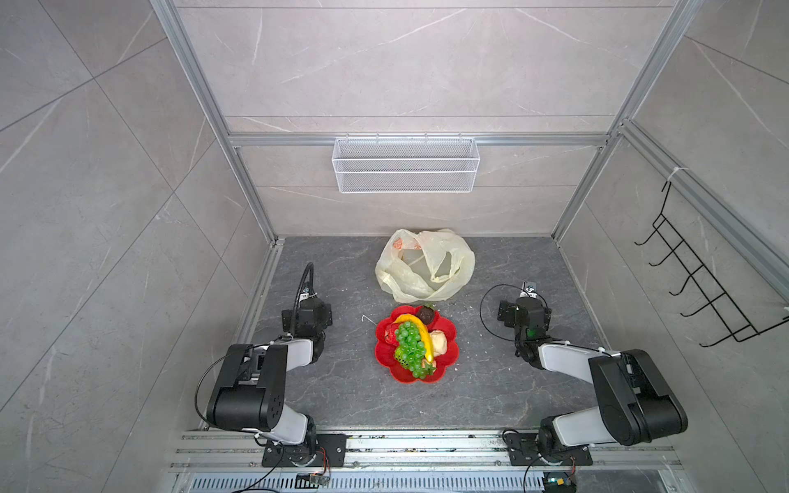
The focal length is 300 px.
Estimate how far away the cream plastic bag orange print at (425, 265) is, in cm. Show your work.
Physical size ≈ 33.4 cm
Endpoints: (375, 264), (475, 266)
Size in pixels = √((475 - 375)² + (266 - 264)²) = 100 px
Distance = focal length · physical size / size in pixels = 300 · 33.4 / 100 = 100.2 cm
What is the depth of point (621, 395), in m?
0.448
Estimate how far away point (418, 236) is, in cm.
102.7
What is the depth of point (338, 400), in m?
0.832
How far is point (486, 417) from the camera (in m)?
0.804
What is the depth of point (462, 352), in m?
0.921
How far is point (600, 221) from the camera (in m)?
1.034
